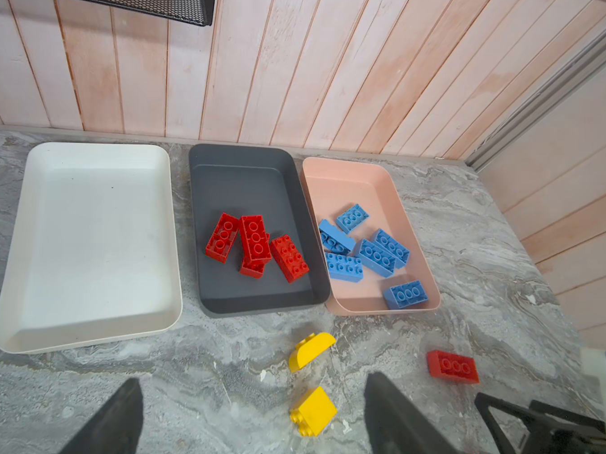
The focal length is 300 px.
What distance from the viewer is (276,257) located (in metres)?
0.46

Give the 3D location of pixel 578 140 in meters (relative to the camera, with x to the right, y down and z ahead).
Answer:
(0.544, -0.165, 0.706)

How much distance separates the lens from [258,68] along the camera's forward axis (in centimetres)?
49.4

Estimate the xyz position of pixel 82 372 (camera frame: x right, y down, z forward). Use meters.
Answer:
(-0.245, 0.151, 0.305)

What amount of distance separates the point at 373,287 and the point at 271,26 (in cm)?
41.3

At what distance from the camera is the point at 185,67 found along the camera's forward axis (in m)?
0.45

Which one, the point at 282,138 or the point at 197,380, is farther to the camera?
the point at 282,138

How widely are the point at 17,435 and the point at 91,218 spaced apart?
24.0 cm

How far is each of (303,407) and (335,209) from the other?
12.53 inches

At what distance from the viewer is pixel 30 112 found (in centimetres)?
42.2

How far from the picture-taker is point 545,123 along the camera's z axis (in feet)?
2.46

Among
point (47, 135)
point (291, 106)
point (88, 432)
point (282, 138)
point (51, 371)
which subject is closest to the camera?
point (88, 432)

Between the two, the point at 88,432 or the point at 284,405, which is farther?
the point at 284,405

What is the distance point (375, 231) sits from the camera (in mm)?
586

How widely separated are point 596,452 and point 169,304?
0.43m

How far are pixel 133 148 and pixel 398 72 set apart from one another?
48.7cm

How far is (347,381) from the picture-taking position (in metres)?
0.43

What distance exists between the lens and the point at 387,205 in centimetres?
61.5

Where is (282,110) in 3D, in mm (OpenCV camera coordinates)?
(-44, -209, 576)

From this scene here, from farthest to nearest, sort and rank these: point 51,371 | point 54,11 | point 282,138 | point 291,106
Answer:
point 282,138 > point 291,106 > point 54,11 > point 51,371

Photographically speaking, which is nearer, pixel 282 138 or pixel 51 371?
pixel 51 371

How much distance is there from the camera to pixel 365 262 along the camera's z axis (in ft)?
1.71

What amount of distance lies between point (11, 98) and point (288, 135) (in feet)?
1.56
